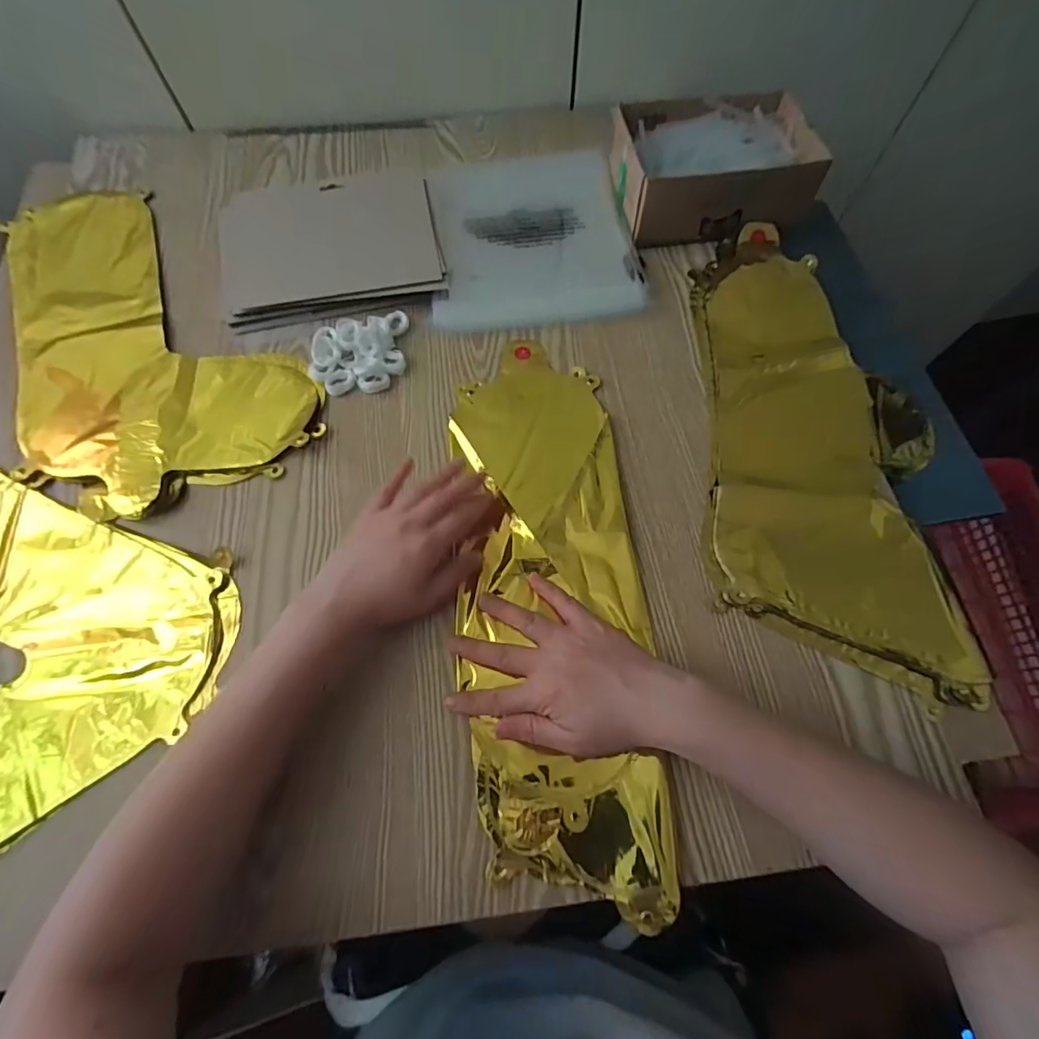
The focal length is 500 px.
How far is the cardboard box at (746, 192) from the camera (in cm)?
51.3
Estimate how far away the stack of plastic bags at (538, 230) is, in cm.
52.4
